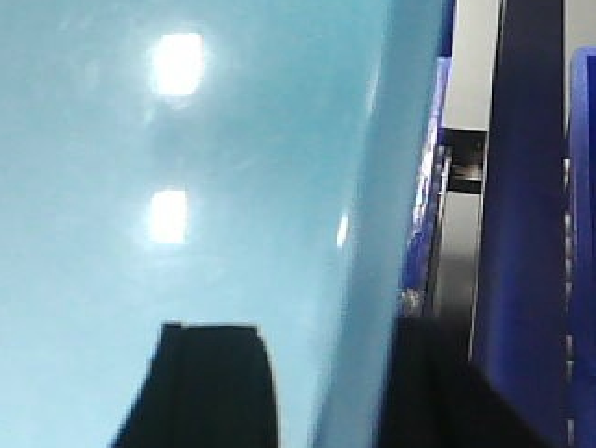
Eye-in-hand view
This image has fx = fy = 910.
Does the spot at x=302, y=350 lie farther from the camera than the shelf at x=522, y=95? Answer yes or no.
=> No
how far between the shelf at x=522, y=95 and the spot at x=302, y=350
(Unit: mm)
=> Approximately 389 millimetres
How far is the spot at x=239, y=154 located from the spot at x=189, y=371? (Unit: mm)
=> Approximately 114 millimetres
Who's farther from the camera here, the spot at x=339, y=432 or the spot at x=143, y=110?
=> The spot at x=143, y=110
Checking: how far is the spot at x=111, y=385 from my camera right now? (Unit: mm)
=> Approximately 193 millimetres
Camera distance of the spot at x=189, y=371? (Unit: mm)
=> Approximately 100 millimetres
